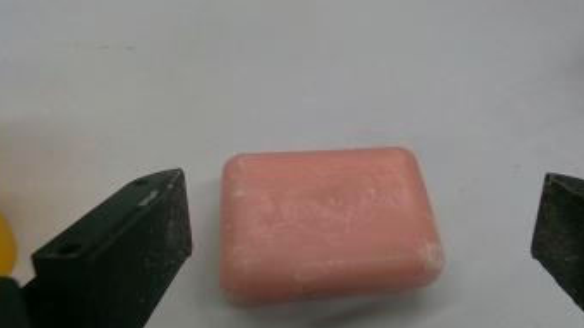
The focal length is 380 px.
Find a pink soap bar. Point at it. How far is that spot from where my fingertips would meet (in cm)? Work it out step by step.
Where the fingertips would meet: at (355, 189), depth: about 11.4 cm
Pink soap bar: at (329, 221), depth: about 12.7 cm
Ahead = object depth - fingertip depth = 12.7 - 11.4 = 1.3 cm
Right of the fingertips: about -0.8 cm
Down from the fingertips: about 1.2 cm
Total distance = sqrt(ahead^2 + right^2 + down^2) = sqrt(1.3^2 + (-0.8)^2 + 1.2^2) = 1.9 cm
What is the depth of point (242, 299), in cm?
12.1
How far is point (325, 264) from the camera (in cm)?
12.0
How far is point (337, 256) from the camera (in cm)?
12.1
